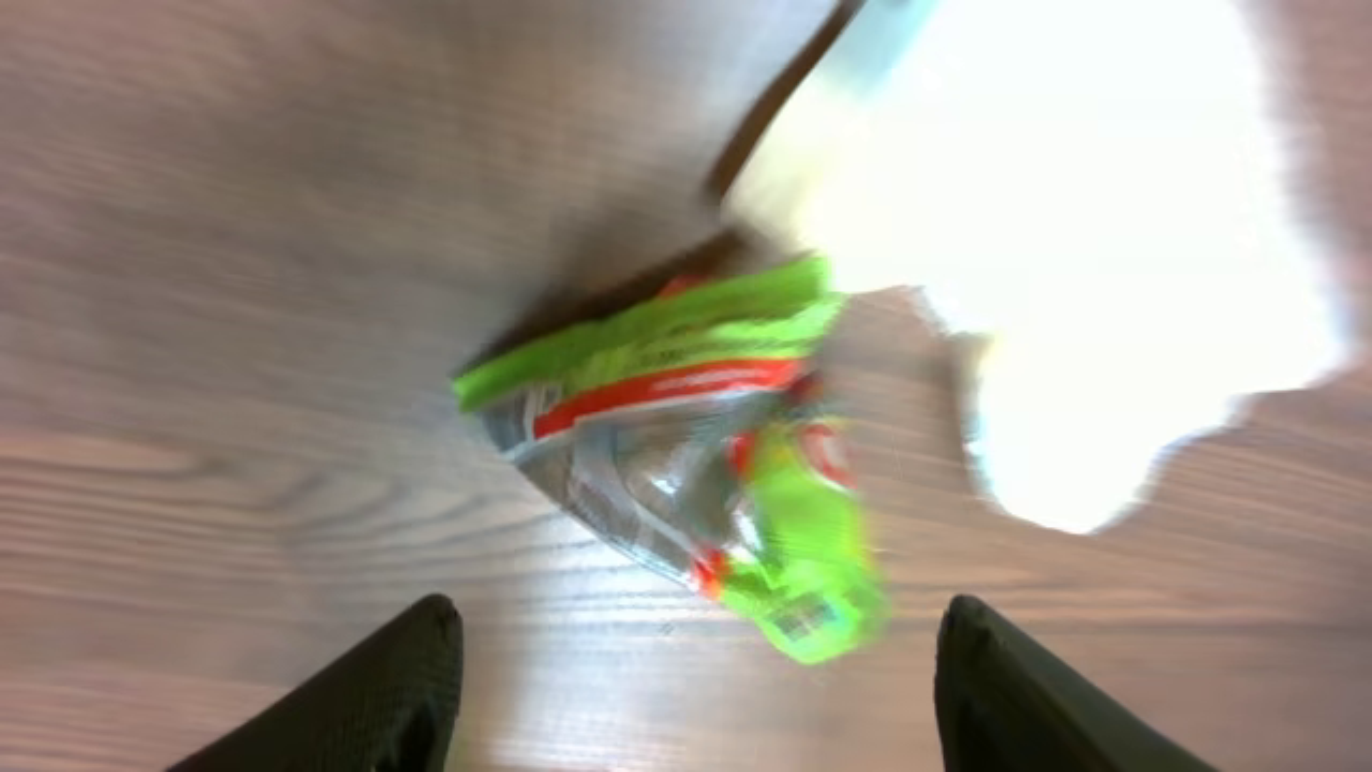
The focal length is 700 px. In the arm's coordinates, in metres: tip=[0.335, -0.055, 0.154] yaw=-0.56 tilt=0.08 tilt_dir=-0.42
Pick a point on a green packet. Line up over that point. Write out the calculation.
Green packet: pixel (622, 406)
Going straight down, the gripper lands at: (657, 327)
Error right in the picture: about -0.011 m
Error up in the picture: about -0.022 m
Picture right, in the arm's axes = (cos(yaw), sin(yaw)) = (cos(-0.56), sin(-0.56)) = (0.847, -0.531)
Picture up, in the arm's axes = (-sin(yaw), cos(yaw)) = (0.531, 0.847)
Move = error right * picture right + error up * picture up = -0.011 * (0.847, -0.531) + (-0.022) * (0.531, 0.847) = (-0.021, -0.013) m
Target = tip + move = (0.335, -0.055) + (-0.021, -0.013) = (0.314, -0.068) m
Distance to move = sqrt((-0.021)^2 + (-0.013)^2) = 0.025 m
Lined up already (within 0.02 m)? 0.025 >= 0.02, so no
